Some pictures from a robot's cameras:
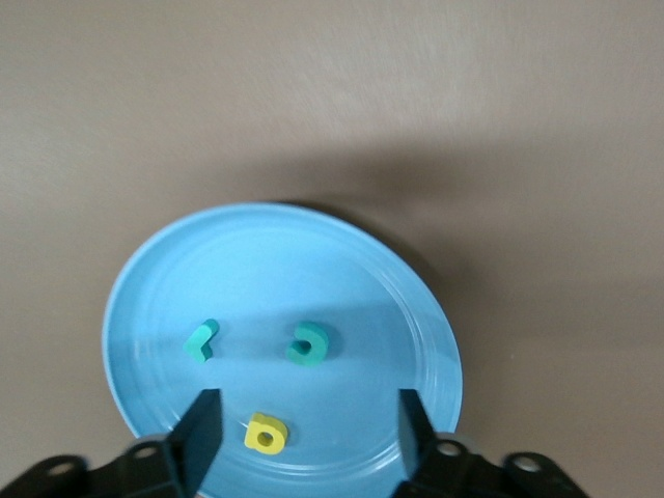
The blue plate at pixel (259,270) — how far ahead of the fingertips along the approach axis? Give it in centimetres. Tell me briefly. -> 5.4cm more.
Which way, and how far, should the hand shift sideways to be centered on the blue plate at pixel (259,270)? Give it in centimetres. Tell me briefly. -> Roughly 3.0cm to the left for the blue plate at pixel (259,270).
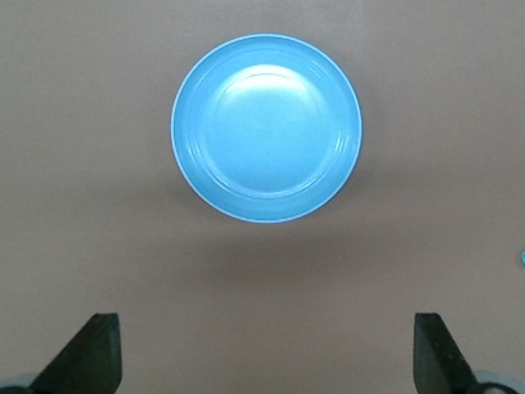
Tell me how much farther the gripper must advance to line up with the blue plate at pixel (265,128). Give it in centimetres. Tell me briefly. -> The blue plate at pixel (265,128) is 37.8cm ahead.
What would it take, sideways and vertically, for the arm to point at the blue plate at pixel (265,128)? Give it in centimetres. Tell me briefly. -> Needs 2.7cm to the left and 3.7cm up to point at the blue plate at pixel (265,128).
